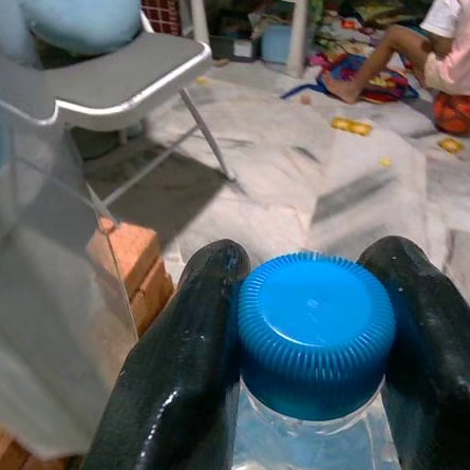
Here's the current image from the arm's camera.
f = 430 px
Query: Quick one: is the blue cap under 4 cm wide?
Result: Yes
